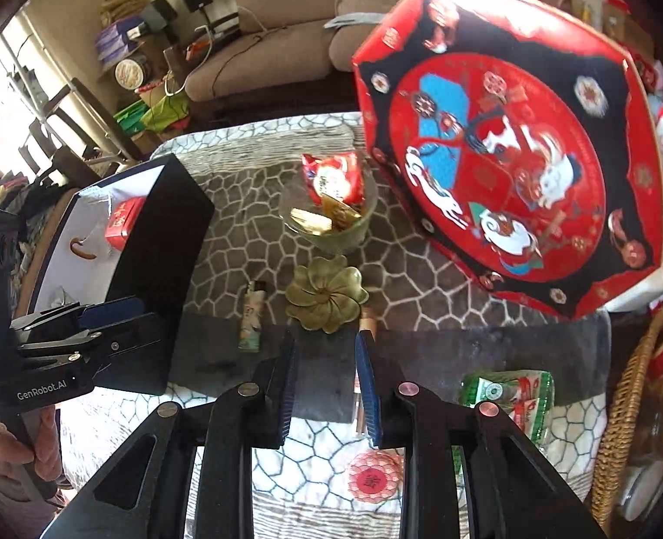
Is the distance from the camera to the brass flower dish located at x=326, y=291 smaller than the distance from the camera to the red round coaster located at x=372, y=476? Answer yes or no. No
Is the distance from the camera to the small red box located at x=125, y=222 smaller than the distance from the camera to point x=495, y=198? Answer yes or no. No
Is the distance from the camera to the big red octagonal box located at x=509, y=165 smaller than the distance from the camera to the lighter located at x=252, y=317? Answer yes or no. Yes
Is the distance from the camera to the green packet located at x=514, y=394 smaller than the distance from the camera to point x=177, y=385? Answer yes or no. Yes
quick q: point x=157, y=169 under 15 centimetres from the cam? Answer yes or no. No
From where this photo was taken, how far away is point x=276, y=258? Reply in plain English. The range from the camera to point x=276, y=258 is 325 millimetres.
